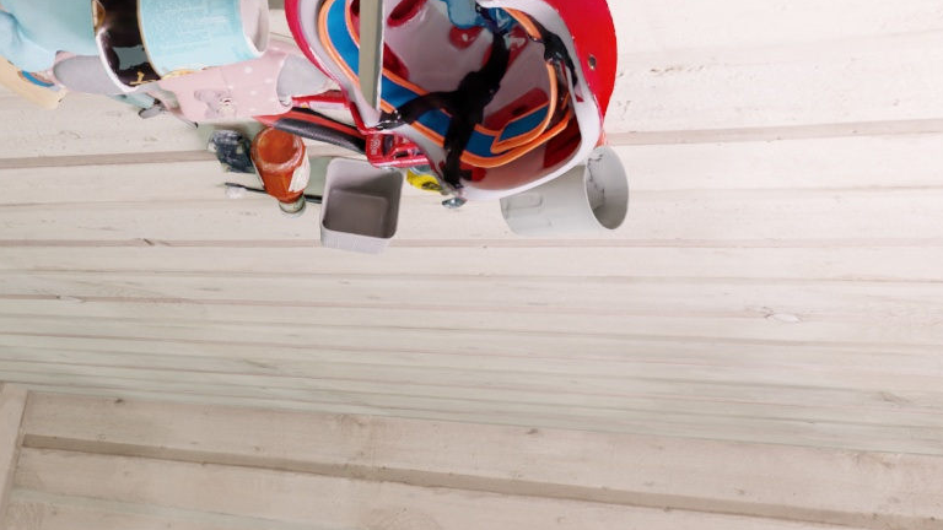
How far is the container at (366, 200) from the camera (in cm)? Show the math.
Opposite edges: (367, 161), (354, 251)
True span ~ 10.8 cm
Span in pixels = sqrt((367 - 354)**2 + (251 - 161)**2) = 91 px
Focal length ~ 1130 px
Distance from the camera = focal length * true span / span in pixels = 1130 * 10.8 / 91 = 134.1 cm
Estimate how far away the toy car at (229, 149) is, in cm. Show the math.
Opposite edges: (207, 146), (250, 146)
True span ~ 4.9 cm
Span in pixels = 250 - 207 = 43 px
Distance from the camera = focal length * true span / span in pixels = 1130 * 4.9 / 43 = 128.8 cm
